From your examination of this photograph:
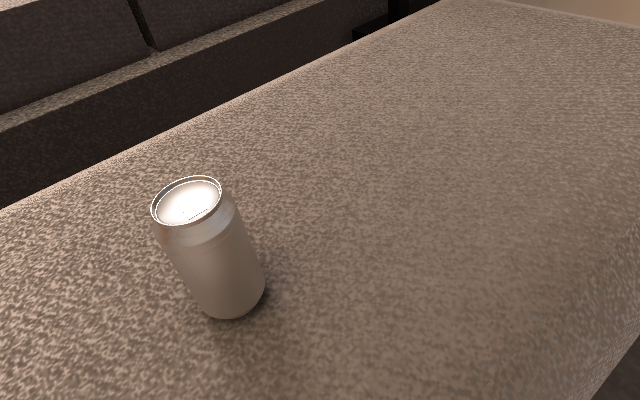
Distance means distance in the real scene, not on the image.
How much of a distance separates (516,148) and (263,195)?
289 millimetres

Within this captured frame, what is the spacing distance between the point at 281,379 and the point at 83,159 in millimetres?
790

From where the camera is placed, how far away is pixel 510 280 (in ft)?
1.091

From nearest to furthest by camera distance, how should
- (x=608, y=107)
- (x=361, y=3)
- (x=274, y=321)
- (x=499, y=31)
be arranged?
(x=274, y=321) < (x=608, y=107) < (x=499, y=31) < (x=361, y=3)

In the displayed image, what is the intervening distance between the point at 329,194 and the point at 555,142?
26.0 centimetres

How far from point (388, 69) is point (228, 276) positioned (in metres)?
0.454

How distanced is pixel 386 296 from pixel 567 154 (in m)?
0.265

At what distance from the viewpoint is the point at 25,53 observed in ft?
2.569

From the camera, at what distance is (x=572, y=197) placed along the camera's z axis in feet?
1.259

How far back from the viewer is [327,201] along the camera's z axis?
42.4 centimetres

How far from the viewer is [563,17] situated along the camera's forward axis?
669 mm

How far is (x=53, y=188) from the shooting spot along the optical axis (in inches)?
20.72

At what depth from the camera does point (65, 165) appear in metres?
0.854

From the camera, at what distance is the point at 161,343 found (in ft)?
1.079

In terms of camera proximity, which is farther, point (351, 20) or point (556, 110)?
point (351, 20)

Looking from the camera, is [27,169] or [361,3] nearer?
[27,169]

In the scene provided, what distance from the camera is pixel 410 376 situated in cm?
28.8

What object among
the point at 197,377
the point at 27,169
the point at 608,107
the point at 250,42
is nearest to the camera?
the point at 197,377

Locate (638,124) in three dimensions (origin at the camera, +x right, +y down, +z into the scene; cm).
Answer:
(35.9, -8.5, 44.6)

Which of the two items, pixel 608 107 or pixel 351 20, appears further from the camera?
pixel 351 20

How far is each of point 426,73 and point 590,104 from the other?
0.709 feet

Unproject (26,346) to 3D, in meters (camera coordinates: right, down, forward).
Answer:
(-0.255, 0.127, 0.344)

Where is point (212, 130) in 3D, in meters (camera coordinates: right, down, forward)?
(-0.152, -0.098, 0.560)
